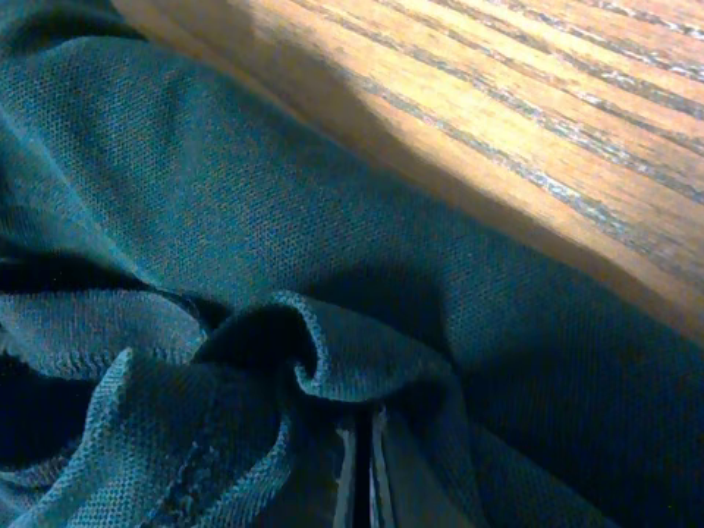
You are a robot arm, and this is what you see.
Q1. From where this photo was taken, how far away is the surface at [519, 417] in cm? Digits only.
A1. 9.8

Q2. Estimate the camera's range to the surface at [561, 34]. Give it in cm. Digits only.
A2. 10.2

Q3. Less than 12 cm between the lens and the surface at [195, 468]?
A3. yes

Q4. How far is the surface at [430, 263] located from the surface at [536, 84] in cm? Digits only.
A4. 4.6

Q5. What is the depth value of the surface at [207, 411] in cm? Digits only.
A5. 8.7

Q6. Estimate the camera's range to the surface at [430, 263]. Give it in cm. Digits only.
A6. 10.4

